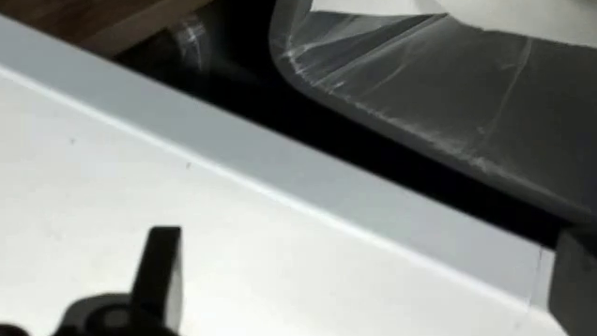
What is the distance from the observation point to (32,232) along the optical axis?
0.32 meters

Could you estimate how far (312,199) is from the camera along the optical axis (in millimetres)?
258

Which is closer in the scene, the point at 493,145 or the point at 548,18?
the point at 493,145

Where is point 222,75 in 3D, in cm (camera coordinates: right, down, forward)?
(-7.0, -8.5, 63.2)

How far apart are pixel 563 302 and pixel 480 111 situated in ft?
1.42

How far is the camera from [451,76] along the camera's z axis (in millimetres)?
592

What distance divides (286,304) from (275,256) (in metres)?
0.02

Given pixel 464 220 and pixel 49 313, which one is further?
pixel 49 313

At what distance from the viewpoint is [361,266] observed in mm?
258

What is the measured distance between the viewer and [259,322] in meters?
0.29

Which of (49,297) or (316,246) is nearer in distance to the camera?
(316,246)

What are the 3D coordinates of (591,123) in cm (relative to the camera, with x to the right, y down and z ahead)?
(23.7, -3.6, 58.7)

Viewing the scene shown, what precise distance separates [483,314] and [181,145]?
127 millimetres

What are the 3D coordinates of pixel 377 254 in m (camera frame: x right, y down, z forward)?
(0.028, 0.032, 0.253)

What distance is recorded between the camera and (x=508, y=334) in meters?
0.25

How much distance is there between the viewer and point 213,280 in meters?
0.29

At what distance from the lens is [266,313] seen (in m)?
0.29

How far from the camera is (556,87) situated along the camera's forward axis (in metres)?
0.60

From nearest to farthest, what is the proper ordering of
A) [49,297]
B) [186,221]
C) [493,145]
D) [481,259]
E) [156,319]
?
1. [156,319]
2. [481,259]
3. [186,221]
4. [49,297]
5. [493,145]

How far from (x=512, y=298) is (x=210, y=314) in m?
0.13

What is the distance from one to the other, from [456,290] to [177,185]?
0.11m

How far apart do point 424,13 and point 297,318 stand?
40.1cm

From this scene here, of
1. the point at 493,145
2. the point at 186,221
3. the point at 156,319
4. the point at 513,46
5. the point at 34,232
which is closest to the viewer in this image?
the point at 156,319
